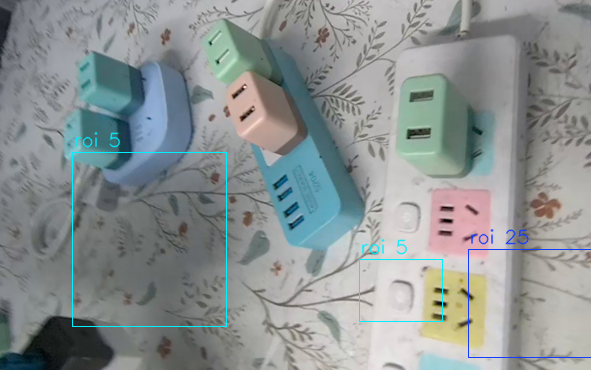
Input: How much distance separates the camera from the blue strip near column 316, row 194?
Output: From the viewpoint of this photo, the blue strip near column 316, row 194 is 28.8 centimetres away.
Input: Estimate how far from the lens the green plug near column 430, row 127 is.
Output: The distance from the camera to the green plug near column 430, row 127 is 19.5 centimetres.
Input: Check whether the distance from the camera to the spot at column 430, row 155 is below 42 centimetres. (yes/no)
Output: yes
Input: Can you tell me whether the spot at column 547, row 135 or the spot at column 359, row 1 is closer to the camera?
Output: Of the spot at column 547, row 135 and the spot at column 359, row 1, the one in front from the camera's view is the spot at column 547, row 135.
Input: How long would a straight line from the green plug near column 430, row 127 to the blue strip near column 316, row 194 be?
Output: Between the green plug near column 430, row 127 and the blue strip near column 316, row 194, the distance is 11.0 centimetres.
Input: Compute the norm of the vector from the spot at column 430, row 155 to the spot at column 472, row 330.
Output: Measured in 3D, the distance from the spot at column 430, row 155 to the spot at column 472, row 330 is 8.9 centimetres.
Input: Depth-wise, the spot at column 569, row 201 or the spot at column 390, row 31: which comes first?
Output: Of the spot at column 390, row 31 and the spot at column 569, row 201, the one nearer the lens is the spot at column 569, row 201.
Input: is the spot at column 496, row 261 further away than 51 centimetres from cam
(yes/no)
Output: no
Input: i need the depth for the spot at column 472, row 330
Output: In camera coordinates, the spot at column 472, row 330 has a depth of 21.2 centimetres.
